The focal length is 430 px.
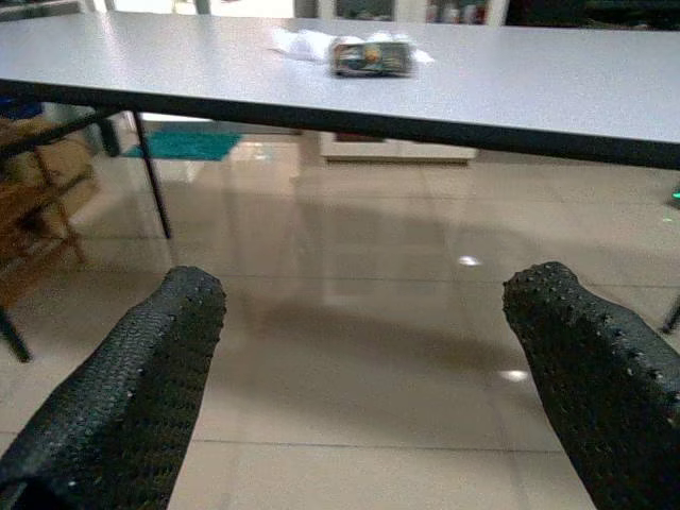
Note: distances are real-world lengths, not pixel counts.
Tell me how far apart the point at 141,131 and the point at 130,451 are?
1.309 m

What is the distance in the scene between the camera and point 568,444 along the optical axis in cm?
7.8

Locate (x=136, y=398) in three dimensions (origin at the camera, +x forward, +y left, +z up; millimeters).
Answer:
(61, 29, -21)

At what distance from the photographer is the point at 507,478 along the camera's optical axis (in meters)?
0.748

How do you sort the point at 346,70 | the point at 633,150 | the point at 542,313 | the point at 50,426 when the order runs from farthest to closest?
the point at 346,70, the point at 633,150, the point at 542,313, the point at 50,426

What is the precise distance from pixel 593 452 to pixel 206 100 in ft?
1.475

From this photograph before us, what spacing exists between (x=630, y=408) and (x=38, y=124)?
1357 millimetres

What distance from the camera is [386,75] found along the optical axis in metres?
0.486

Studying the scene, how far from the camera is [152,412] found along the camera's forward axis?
66 mm

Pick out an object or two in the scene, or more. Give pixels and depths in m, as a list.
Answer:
- trash (351,51): 0.477 m

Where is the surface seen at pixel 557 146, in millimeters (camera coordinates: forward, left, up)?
(366, -188, 89)

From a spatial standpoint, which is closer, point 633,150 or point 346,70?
point 633,150

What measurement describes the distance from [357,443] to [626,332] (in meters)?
0.814

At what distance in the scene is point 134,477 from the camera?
6.2 centimetres

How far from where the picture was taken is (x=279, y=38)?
601 mm

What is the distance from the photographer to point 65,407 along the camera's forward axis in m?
0.058

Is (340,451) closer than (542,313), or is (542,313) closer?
(542,313)

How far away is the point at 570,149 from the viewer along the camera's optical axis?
1.196 feet
